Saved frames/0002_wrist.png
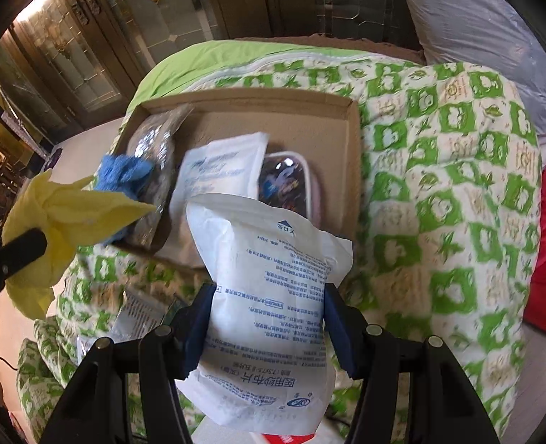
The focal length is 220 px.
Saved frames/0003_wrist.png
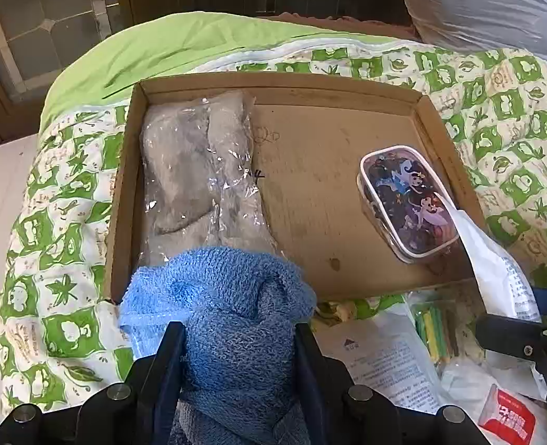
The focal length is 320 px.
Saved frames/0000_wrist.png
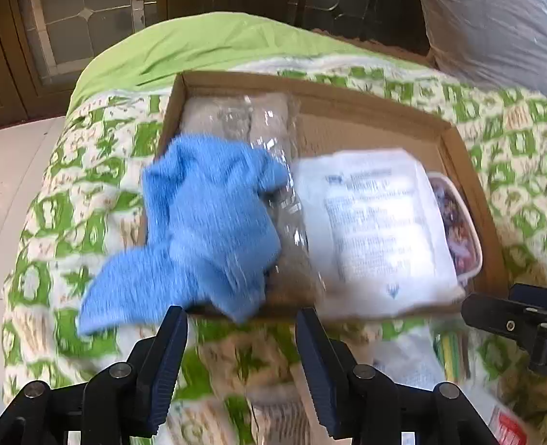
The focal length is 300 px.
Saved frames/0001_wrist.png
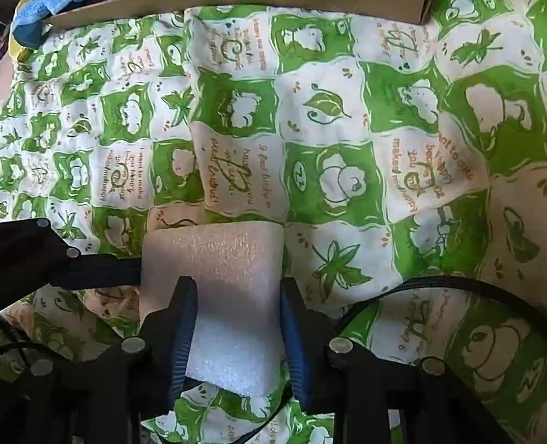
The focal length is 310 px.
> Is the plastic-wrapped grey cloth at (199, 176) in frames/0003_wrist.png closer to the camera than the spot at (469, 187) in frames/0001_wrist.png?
no
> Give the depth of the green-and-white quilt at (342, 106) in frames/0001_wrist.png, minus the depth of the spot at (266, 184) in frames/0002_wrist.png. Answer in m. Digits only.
-0.066
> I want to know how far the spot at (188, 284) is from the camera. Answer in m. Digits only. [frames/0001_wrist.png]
0.110
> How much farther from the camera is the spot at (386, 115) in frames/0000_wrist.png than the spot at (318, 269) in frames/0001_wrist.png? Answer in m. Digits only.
0.163
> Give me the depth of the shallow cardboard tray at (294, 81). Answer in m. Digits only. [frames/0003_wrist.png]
0.297
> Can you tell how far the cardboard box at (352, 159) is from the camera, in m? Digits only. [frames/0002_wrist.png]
0.196
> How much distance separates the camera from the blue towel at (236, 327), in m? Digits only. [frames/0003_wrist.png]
0.103
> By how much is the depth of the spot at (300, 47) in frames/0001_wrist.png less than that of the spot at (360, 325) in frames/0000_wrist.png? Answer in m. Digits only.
0.064
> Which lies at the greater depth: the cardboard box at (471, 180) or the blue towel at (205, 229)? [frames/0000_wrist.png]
cardboard box
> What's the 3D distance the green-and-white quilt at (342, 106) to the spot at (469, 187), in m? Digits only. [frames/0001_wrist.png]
0.066
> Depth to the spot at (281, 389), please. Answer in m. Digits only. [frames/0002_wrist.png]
0.083
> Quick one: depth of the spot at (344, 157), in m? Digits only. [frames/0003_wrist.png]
0.297
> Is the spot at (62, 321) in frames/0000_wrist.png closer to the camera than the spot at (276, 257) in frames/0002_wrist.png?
no
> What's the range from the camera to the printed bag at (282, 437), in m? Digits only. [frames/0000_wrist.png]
0.149
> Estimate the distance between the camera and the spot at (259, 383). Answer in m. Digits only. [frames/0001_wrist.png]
0.118
